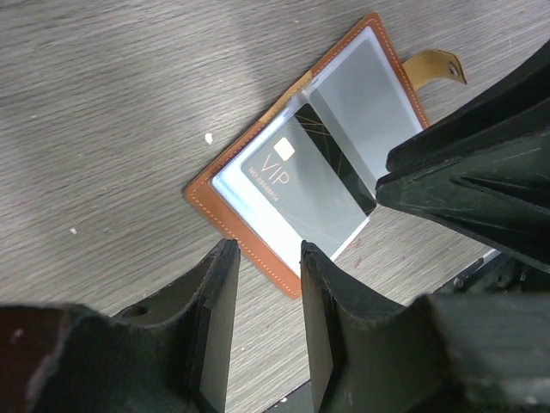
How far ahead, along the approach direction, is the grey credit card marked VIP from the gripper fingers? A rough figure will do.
6 cm
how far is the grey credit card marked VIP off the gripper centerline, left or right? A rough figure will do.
right 1 cm
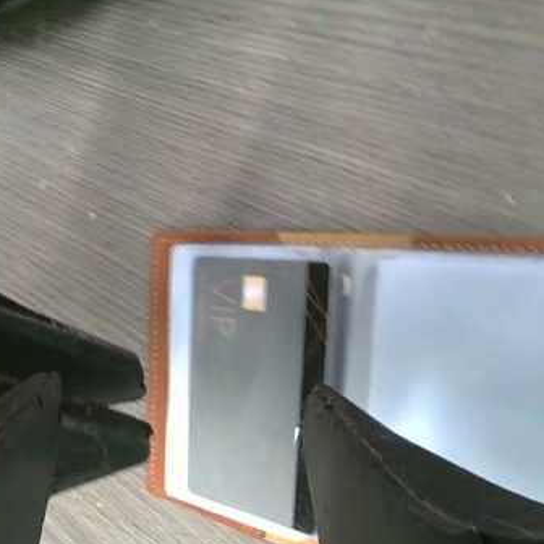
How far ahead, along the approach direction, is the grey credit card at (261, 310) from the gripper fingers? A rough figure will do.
5 cm
